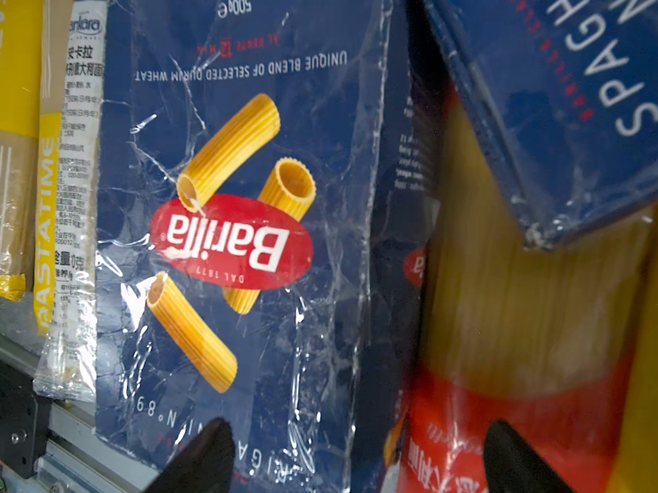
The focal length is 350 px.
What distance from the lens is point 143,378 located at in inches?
6.80

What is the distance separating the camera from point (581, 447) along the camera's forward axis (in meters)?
0.115

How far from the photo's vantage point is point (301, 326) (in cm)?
12.9

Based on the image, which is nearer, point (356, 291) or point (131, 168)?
point (356, 291)

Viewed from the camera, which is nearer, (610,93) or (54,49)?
(610,93)

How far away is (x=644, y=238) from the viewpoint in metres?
0.105

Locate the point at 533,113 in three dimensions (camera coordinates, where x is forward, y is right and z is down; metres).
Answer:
(0.090, 0.057, -0.034)

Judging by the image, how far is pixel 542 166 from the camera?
90 mm

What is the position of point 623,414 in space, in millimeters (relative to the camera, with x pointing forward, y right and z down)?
(111, 101, 53)

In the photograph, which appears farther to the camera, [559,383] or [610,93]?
[559,383]

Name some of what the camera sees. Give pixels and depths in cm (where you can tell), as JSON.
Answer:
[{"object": "red-ended bag", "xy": [476, 462]}, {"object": "Barilla rigatoni box", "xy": [238, 193], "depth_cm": 14.0}]

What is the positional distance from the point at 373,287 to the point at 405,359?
3.9 cm

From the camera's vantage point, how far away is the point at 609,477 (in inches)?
4.48

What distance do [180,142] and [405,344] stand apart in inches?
4.75

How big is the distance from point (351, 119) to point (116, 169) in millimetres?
120

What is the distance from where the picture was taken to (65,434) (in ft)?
1.005

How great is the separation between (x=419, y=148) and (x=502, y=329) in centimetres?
7.0

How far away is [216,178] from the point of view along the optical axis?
0.144 m
